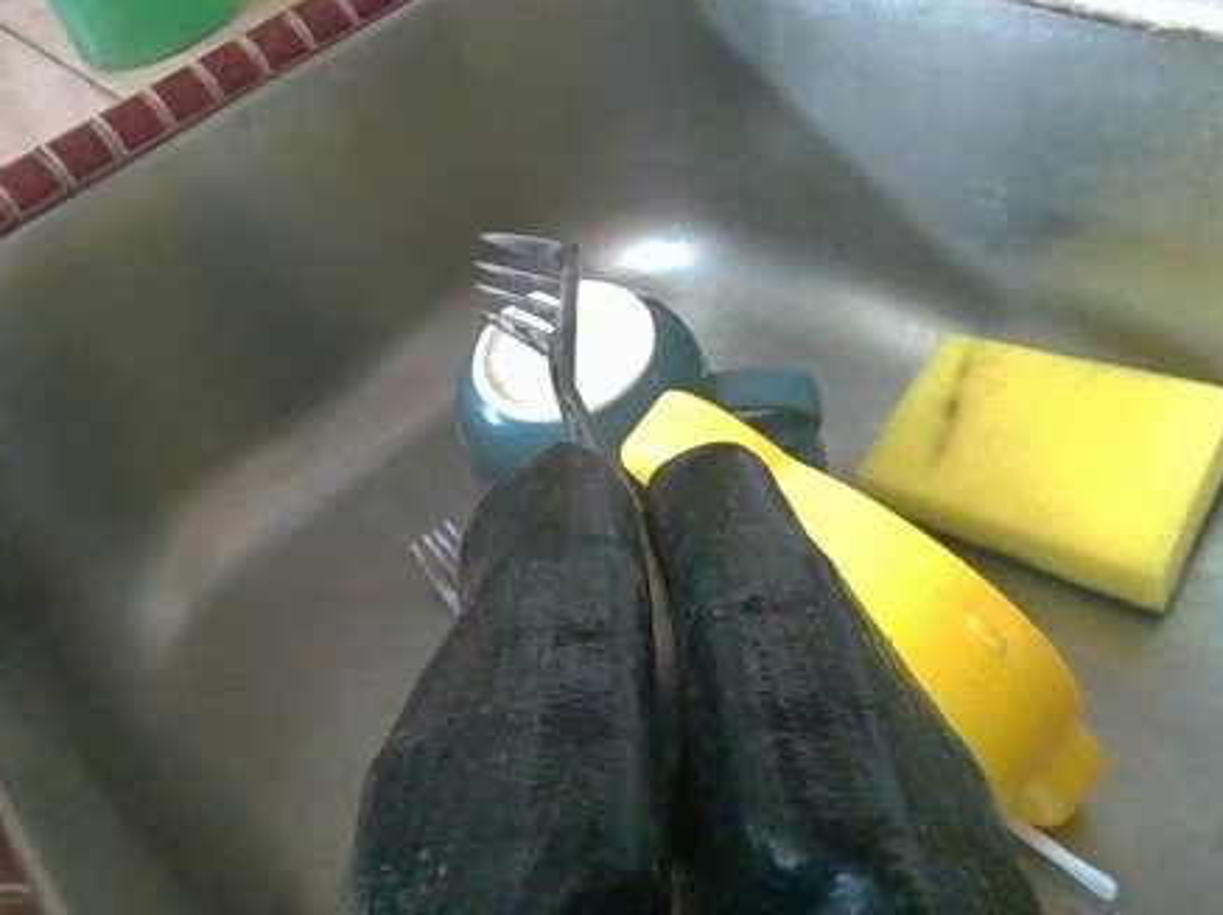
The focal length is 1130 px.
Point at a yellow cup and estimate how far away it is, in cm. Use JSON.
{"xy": [1003, 689], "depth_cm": 23.5}
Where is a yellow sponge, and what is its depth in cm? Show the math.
Pixel: (1073, 465)
Endpoints: (910, 390), (1207, 507)
Span in the image = √((1207 − 910)² + (507 − 390)²) = 319 px
Real span ≈ 9.1 cm
Depth = focal length × real span / span in the image = 1130 × 9.1 / 319 = 32.2 cm
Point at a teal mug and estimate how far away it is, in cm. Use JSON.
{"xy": [636, 348], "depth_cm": 31.6}
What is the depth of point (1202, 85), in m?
0.270
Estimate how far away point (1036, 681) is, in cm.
23.6
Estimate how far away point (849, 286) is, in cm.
40.5
